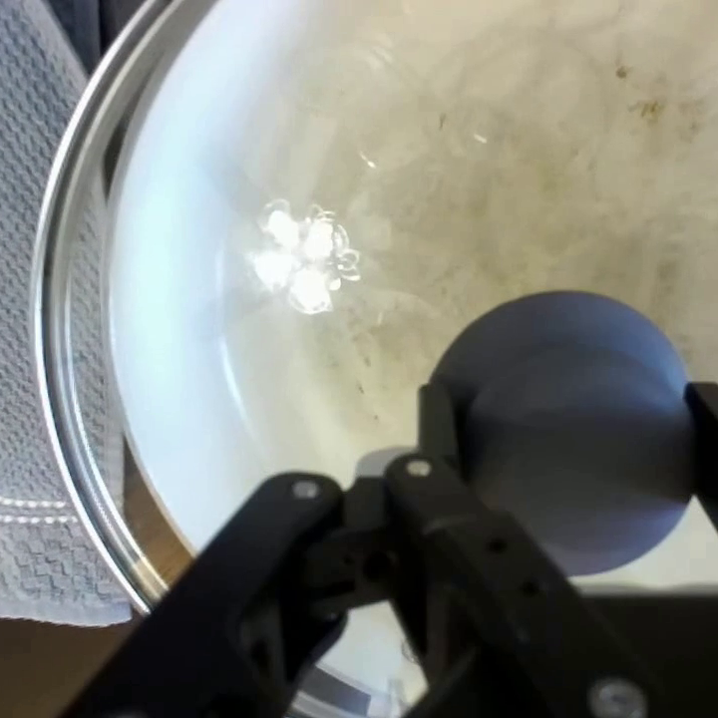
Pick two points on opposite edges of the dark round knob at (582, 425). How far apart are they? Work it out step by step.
Real size ≈ 5.9 cm
Edge pixels: (469, 326), (683, 514)
Size in the image = √((683 − 469)² + (514 − 326)²) = 285 px
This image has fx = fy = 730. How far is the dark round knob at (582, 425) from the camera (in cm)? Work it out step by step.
Distance = focal length × real size / size in the image = 730 × 5.9 / 285 = 15.1 cm
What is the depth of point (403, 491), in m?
0.118
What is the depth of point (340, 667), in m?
0.232
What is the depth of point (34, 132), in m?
0.254
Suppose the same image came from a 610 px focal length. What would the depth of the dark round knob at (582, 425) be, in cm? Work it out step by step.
Distance = focal length × real size / size in the image = 610 × 5.9 / 285 = 12.6 cm
